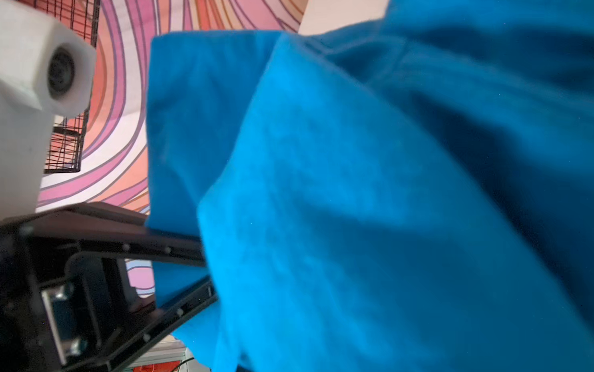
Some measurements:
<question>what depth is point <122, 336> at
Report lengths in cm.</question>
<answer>10.1cm</answer>
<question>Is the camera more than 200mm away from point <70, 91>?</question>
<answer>No</answer>
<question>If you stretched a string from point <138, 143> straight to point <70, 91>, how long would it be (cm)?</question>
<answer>39.6cm</answer>
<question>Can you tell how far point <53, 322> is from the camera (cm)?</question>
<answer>8.5cm</answer>
